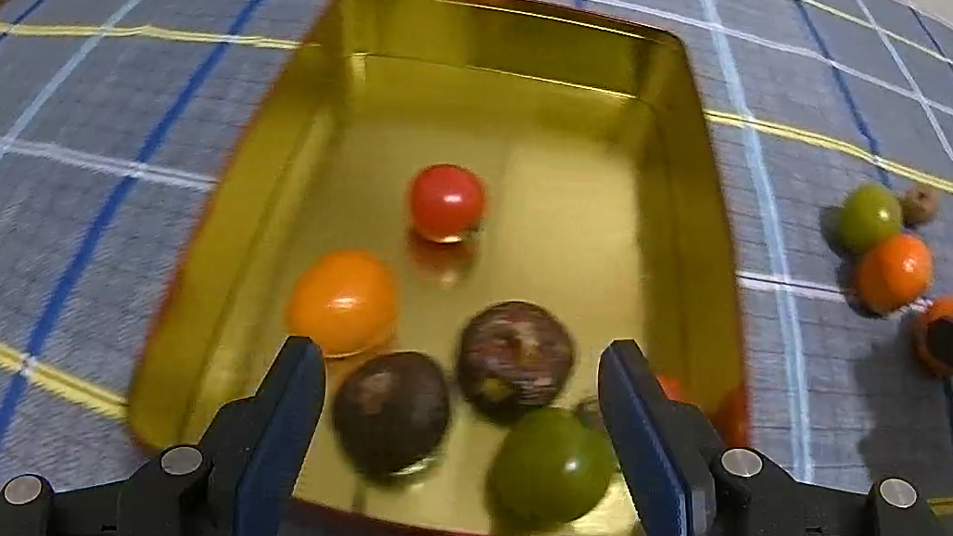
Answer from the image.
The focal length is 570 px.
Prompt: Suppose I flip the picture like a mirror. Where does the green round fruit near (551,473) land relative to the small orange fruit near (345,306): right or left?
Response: left

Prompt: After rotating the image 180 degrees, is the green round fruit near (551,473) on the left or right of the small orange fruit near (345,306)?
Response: left

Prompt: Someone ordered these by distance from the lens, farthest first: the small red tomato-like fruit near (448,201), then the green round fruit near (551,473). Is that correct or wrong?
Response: correct

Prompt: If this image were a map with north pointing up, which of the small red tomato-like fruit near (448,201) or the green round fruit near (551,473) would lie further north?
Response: the small red tomato-like fruit

